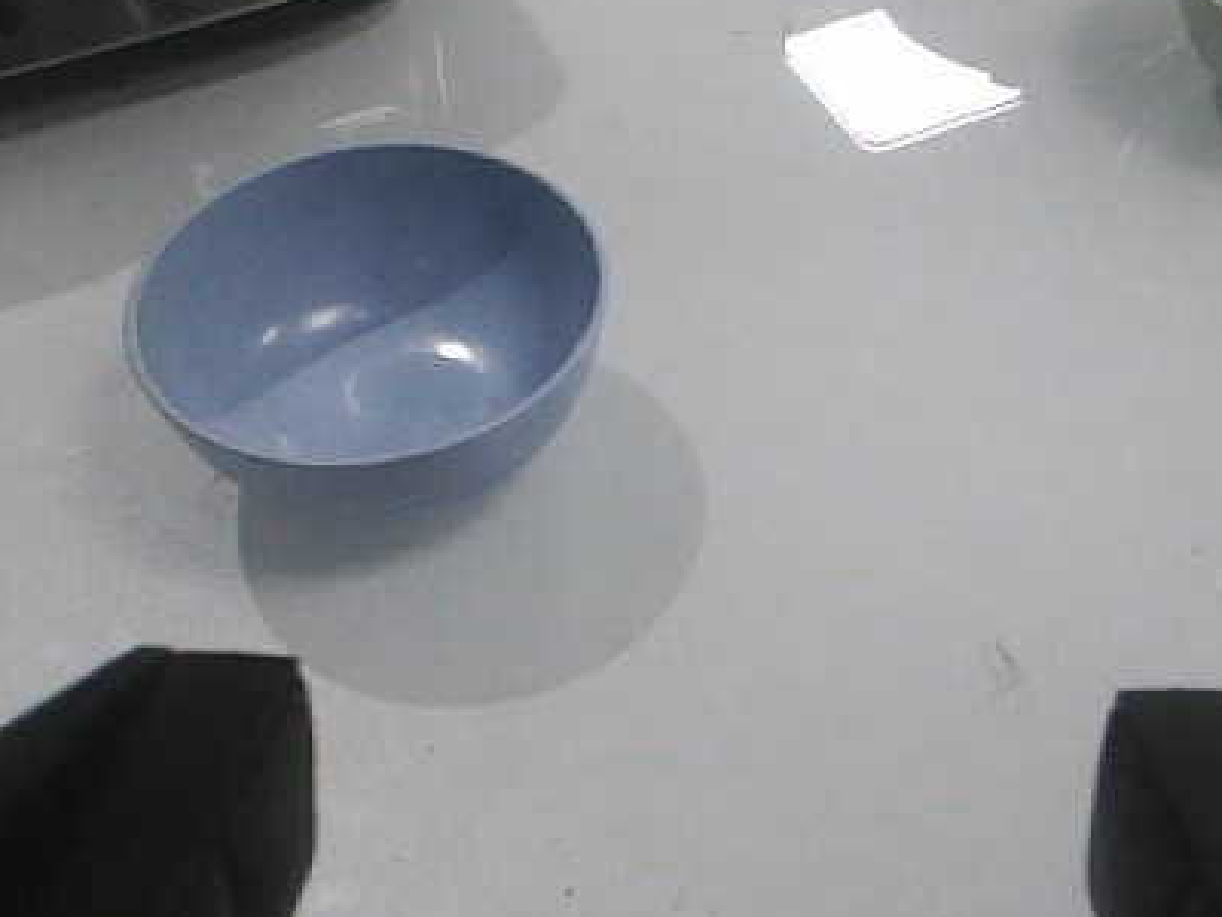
**Question:** the blue bowl @ (365, 328) how wide
**Answer:** 0.131 metres

